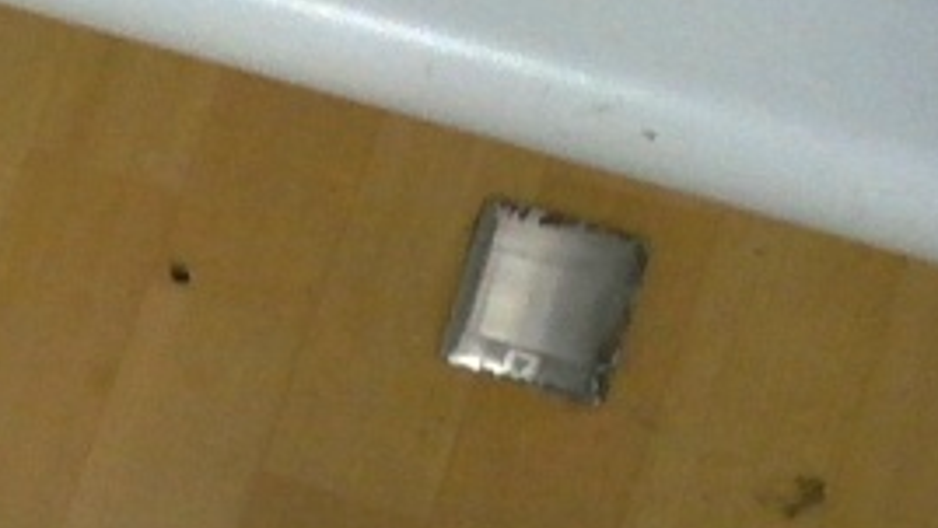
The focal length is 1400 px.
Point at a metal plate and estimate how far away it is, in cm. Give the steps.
Position in the image: (544, 298)
Edges: (463, 277), (628, 325)
Apparent size = √((628 − 463)² + (325 − 277)²) = 172 px
Real size ≈ 11.3 cm
Depth = focal length × real size / apparent size = 1400 × 11.3 / 172 = 92.0 cm
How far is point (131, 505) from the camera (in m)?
0.944
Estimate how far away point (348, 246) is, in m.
0.952
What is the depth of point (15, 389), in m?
0.963
